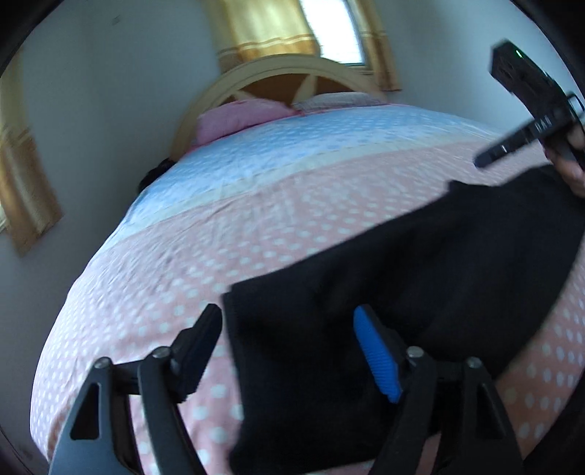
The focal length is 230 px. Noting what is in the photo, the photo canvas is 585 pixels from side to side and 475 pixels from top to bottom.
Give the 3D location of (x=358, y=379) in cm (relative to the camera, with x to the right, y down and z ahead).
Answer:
(3.5, 6.2, 9.0)

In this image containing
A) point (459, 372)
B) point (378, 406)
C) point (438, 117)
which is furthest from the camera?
point (438, 117)

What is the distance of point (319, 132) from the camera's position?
2.205ft

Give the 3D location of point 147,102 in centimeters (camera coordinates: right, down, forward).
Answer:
(-113.7, -120.6, 126.8)

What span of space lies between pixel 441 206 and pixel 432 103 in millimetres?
2479

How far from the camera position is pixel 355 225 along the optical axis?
0.21m

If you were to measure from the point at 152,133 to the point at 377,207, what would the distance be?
1933 millimetres

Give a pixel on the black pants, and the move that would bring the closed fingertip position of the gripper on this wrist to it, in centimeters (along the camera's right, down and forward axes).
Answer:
(420, 263), offset (9.0, -2.5, 0.0)

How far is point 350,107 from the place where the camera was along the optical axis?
1.19 meters

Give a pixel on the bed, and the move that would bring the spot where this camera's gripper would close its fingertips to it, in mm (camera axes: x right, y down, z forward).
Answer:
(255,227), offset (-34, -60, 123)

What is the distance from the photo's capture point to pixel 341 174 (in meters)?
0.32

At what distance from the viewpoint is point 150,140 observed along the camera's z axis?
1.46 m

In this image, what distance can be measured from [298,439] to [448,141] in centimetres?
60.5

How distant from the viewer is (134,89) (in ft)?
3.81

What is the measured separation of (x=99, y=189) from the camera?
3.668 ft

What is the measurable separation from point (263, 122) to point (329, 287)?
1322 millimetres

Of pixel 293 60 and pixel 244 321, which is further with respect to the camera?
pixel 293 60

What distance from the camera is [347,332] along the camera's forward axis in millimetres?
111

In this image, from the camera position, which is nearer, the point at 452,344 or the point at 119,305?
the point at 452,344
